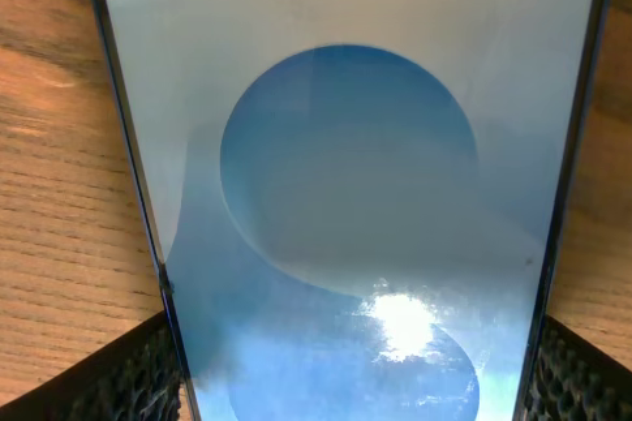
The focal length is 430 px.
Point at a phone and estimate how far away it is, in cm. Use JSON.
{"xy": [352, 84], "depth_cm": 7.0}
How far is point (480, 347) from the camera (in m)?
0.09
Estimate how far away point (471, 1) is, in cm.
6.6
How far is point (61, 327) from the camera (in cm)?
9.7
